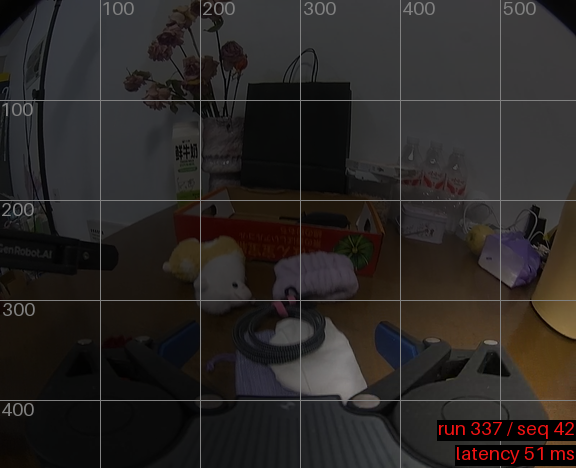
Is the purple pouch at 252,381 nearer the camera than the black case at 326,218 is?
yes
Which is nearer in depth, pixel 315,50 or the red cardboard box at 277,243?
the red cardboard box at 277,243
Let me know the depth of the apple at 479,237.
455 mm
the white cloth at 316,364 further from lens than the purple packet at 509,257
no
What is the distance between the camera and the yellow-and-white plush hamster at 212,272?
292 mm
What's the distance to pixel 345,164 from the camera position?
548 mm
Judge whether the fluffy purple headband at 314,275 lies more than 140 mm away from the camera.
yes
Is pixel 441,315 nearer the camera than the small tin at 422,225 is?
yes
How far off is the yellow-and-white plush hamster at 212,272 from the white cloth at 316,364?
152 mm
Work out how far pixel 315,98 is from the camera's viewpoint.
509 mm
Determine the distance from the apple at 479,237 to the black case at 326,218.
345 mm
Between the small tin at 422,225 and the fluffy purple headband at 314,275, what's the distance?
354 mm
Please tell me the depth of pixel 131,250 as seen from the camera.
437 mm
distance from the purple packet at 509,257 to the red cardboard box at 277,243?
423 mm
